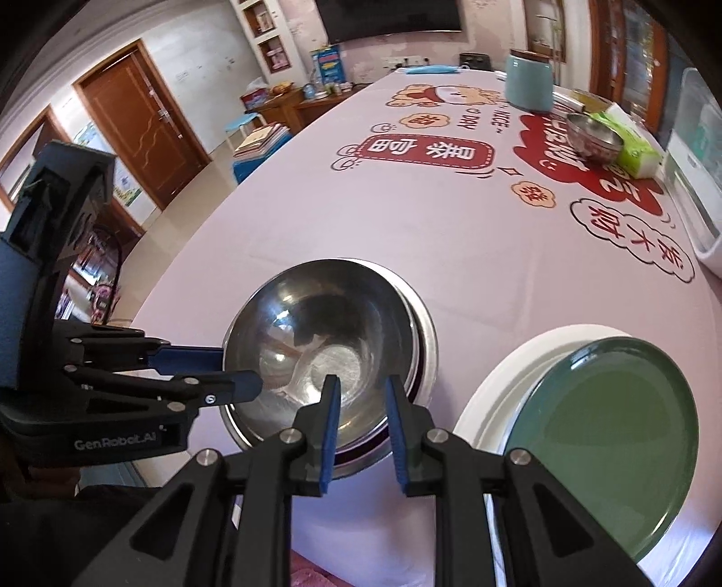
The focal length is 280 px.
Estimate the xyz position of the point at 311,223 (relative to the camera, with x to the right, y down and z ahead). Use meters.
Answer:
(-0.059, -0.101, 0.308)

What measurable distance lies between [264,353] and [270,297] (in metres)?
0.038

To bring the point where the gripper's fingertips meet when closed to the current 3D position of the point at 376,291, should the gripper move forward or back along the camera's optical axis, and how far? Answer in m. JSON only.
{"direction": "forward", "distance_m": 0.032}

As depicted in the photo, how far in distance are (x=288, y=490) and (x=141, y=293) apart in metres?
2.366

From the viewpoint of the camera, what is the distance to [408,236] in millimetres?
264

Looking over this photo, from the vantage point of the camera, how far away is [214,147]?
8.878ft

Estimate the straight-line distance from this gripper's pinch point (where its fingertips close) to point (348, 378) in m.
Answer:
0.036

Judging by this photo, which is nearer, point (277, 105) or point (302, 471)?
point (302, 471)

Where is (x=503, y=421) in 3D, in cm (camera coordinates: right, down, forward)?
(9.1, 7.2, 15.0)

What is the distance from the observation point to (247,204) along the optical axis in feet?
1.225

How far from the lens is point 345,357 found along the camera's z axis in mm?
171

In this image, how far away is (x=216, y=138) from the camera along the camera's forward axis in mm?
2665

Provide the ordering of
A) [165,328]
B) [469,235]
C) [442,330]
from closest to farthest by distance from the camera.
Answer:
1. [442,330]
2. [469,235]
3. [165,328]

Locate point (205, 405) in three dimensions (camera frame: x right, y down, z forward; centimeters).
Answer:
(-7.3, 4.4, 10.7)

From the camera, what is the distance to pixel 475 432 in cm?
14.7

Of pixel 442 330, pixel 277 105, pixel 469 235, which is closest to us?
pixel 442 330

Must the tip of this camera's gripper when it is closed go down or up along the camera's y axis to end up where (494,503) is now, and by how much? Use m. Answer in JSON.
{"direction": "down", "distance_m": 0.019}

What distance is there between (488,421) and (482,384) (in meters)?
0.025

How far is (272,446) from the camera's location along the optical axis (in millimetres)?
71

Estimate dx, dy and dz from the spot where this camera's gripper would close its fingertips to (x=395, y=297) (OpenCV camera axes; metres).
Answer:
(0.017, -0.044, 0.023)

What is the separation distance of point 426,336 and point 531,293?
0.129 metres

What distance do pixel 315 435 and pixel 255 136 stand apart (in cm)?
141.4

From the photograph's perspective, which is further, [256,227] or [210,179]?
[210,179]

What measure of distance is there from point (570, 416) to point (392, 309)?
137 millimetres

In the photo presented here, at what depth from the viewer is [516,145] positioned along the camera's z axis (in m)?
0.317

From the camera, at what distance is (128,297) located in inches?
67.26

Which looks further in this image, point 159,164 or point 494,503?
point 159,164
